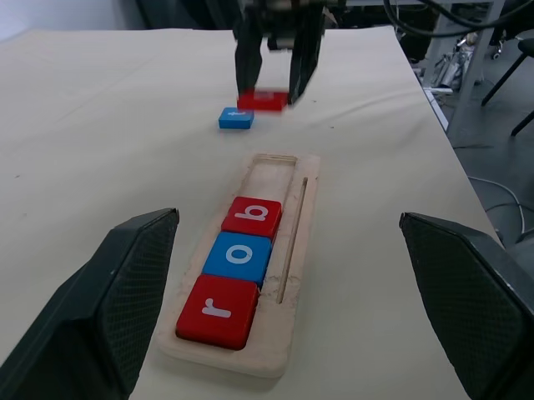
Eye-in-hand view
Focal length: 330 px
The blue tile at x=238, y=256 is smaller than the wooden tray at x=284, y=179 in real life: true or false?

True

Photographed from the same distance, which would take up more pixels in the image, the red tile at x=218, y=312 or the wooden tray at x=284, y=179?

The wooden tray

